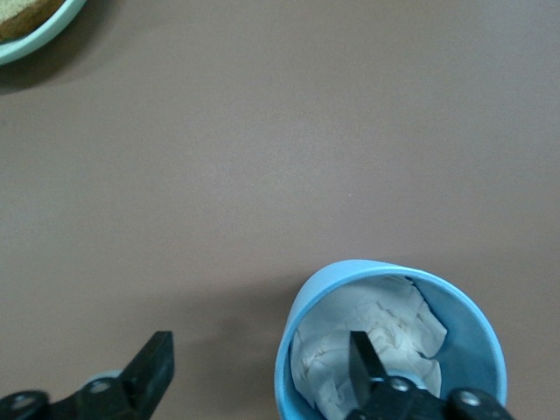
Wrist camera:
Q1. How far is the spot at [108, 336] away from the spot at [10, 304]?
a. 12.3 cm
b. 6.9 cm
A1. b.

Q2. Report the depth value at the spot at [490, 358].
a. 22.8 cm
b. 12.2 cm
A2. b.

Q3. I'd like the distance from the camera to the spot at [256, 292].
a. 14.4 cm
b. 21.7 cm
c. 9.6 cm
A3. b.

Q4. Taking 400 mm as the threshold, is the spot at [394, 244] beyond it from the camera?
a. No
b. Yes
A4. a.

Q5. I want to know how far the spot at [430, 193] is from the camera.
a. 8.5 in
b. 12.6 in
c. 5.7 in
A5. a.

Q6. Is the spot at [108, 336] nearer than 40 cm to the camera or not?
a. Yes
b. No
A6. a.

